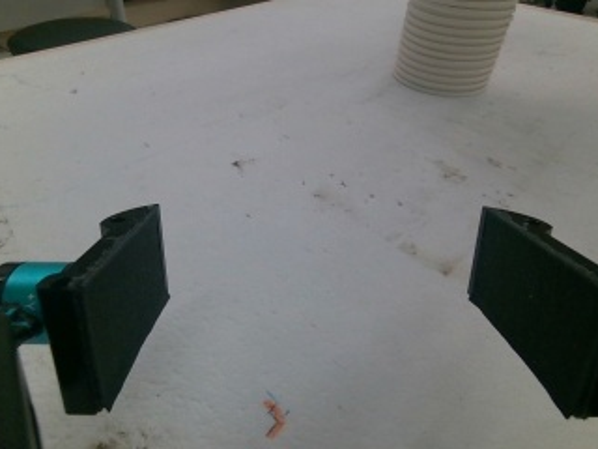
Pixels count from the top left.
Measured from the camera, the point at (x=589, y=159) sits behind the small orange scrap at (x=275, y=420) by thirteen centimetres.
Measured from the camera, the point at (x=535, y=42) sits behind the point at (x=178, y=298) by twenty-seven centimetres.
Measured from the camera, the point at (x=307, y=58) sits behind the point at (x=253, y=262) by nineteen centimetres.
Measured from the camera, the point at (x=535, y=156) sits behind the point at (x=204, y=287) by nine centimetres.
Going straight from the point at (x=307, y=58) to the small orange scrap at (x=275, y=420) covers thirty-one centimetres.
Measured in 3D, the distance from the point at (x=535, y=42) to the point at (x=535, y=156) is twenty-five centimetres.
